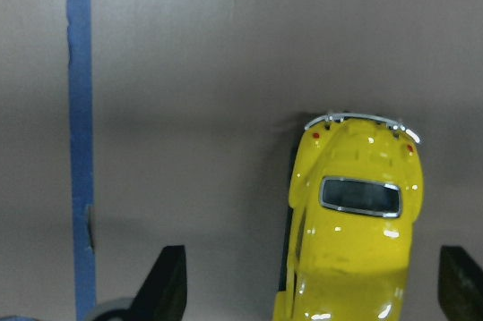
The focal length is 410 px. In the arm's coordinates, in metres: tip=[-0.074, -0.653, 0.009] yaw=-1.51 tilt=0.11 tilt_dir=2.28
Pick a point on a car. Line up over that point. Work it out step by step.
Car: at (357, 180)
Where the gripper would land: (308, 256)
Offset right in the image ≈ 0.015 m
Offset up in the image ≈ 0.039 m
Image right, in the arm's axes = (cos(yaw), sin(yaw)) = (cos(-1.51), sin(-1.51)) = (0.061, -0.998)
Image up, in the arm's axes = (-sin(yaw), cos(yaw)) = (0.998, 0.061)
Move = offset right · image right + offset up · image up = 0.015 · (0.061, -0.998) + 0.039 · (0.998, 0.061) = (0.040, -0.013) m
New position = tip + move = (-0.074, -0.653) + (0.040, -0.013) = (-0.034, -0.666) m
Length of the move = √(0.040² + (-0.013)²) = 0.042 m
Lined up before moving (within 0.02 m)? 0.042 ≥ 0.02, so no
